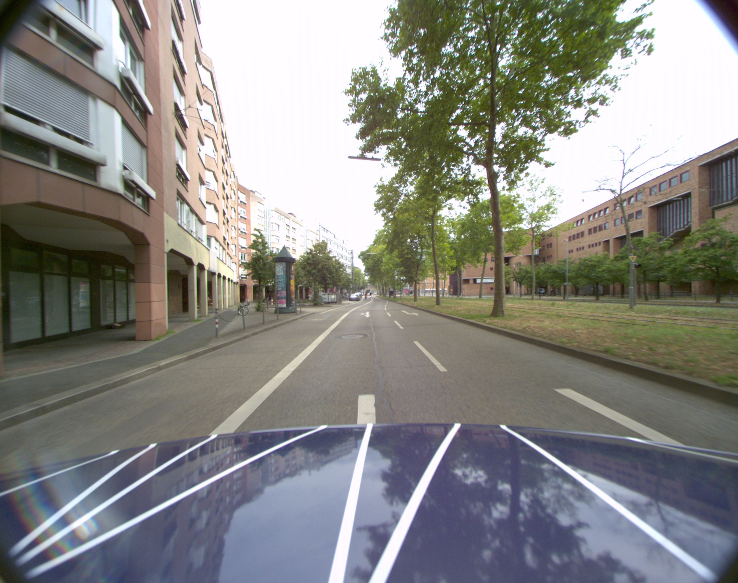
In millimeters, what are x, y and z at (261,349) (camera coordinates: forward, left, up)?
(8264, 3467, -1757)

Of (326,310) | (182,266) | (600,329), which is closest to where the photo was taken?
(600,329)

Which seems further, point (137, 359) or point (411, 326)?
point (411, 326)

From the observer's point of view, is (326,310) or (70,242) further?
(326,310)

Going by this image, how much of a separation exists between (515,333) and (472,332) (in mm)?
1817

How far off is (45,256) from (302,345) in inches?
330

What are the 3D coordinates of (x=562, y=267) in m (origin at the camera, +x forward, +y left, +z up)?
(38.29, -28.32, 4.01)

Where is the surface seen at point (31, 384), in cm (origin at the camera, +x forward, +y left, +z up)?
(482, 631, -168)

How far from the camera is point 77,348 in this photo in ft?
25.7

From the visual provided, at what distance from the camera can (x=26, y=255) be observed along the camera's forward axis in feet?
24.3

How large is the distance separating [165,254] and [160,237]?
997mm

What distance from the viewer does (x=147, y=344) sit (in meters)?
8.27

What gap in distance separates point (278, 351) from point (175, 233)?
310 inches

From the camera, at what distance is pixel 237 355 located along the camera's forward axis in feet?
24.6

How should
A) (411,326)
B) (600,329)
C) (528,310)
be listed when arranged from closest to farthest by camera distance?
(600,329)
(411,326)
(528,310)

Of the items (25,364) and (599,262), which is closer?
(25,364)

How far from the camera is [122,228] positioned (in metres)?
6.81

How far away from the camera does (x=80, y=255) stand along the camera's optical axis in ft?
31.4

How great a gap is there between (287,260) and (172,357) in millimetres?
13720

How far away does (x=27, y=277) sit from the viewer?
7411mm

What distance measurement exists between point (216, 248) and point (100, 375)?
19.6m

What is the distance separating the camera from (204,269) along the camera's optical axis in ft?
55.6

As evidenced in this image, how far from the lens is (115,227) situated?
652cm
